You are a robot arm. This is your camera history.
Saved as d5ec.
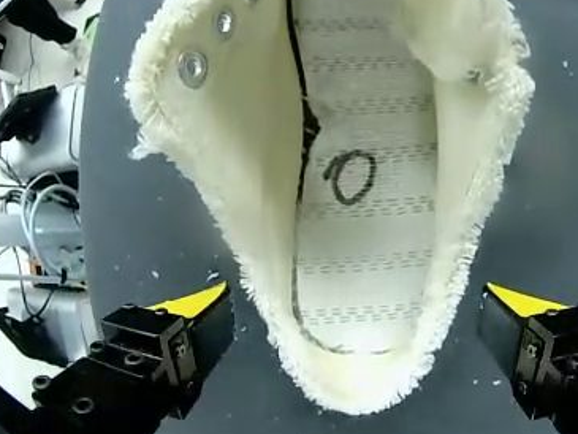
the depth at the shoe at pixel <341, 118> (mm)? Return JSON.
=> {"value_mm": 150}
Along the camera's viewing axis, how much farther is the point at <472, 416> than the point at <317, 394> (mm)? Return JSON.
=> {"value_mm": 31}
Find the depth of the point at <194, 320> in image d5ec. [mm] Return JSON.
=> {"value_mm": 93}
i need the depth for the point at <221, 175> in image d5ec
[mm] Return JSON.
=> {"value_mm": 95}
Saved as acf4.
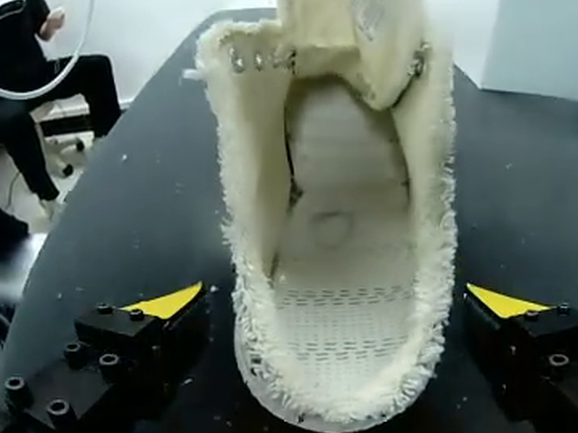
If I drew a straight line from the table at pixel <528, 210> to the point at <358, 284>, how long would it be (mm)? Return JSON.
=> {"value_mm": 132}
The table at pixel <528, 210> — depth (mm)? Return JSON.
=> {"value_mm": 178}
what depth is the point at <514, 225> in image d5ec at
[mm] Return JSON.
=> {"value_mm": 144}
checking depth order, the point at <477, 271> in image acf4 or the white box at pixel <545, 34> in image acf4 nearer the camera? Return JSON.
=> {"value": "point at <477, 271> in image acf4"}
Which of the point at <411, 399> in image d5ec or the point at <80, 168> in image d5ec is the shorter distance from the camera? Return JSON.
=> {"value": "point at <411, 399> in image d5ec"}
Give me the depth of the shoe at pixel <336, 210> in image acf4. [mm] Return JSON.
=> {"value_mm": 173}
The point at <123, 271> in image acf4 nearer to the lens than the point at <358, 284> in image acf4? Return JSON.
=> {"value": false}
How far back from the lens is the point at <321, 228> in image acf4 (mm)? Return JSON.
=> {"value_mm": 165}
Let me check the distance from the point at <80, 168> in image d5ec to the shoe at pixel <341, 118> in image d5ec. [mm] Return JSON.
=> {"value_mm": 175}
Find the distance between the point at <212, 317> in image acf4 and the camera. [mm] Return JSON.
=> {"value_mm": 146}
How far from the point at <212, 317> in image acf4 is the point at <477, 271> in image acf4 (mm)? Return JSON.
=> {"value_mm": 131}
